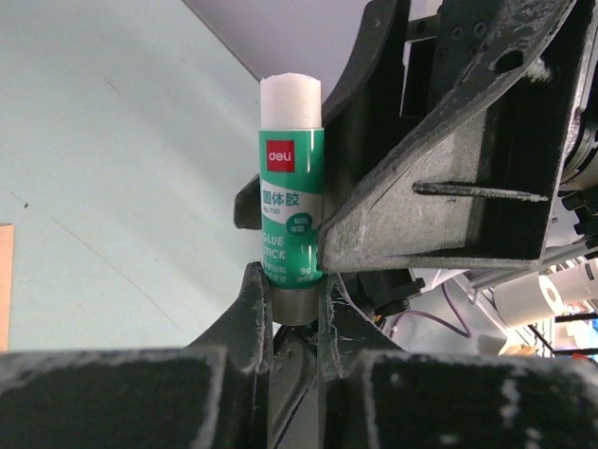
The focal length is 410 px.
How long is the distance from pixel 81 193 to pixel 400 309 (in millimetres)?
409

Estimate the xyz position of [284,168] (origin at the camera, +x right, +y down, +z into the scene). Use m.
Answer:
(-0.004, -0.017, 0.121)

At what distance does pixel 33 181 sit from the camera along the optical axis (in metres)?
0.44

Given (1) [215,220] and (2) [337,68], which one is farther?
(2) [337,68]

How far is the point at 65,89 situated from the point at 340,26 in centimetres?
44.3

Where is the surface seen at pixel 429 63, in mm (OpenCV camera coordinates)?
(54, -66, 167)

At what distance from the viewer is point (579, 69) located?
123mm

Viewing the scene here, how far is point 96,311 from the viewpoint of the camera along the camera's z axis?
42.5 centimetres

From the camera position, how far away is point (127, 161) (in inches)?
20.43

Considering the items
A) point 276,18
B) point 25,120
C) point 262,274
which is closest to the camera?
point 262,274

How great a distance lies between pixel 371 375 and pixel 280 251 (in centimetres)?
9.4

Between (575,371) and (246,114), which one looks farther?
(246,114)

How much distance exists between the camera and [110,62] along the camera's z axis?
0.57 metres

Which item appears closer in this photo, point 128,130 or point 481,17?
point 481,17

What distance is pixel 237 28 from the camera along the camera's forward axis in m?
0.79

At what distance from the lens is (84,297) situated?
42.4cm

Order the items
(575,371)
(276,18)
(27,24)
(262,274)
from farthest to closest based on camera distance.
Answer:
(276,18)
(27,24)
(262,274)
(575,371)

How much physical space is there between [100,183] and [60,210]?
0.190ft

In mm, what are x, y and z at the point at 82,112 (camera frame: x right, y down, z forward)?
(-271, -141, 513)

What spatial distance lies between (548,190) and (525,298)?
816 millimetres

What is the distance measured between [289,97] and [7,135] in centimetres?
46.2

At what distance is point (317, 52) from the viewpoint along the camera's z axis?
74.3cm

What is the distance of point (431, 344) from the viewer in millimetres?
701
